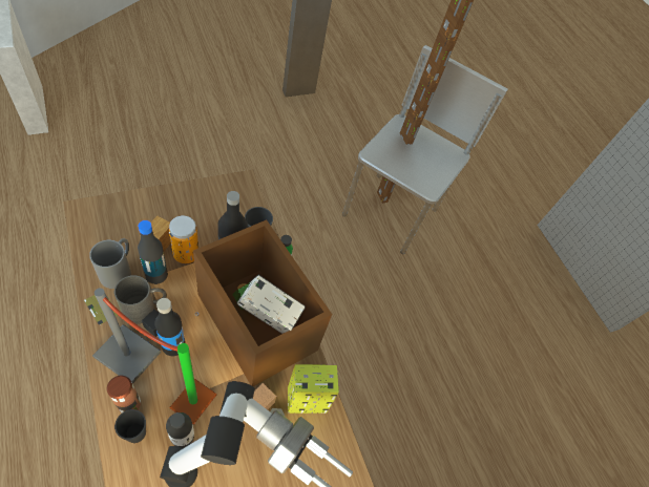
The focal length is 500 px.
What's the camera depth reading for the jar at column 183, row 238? 1.31 meters
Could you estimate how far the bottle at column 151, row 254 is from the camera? 1.24 meters
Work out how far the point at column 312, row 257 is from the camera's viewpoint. 2.61 meters
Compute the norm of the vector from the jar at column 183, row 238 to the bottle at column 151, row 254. 0.10 meters
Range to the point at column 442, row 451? 2.15 meters
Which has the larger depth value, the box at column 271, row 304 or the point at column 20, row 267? The point at column 20, row 267
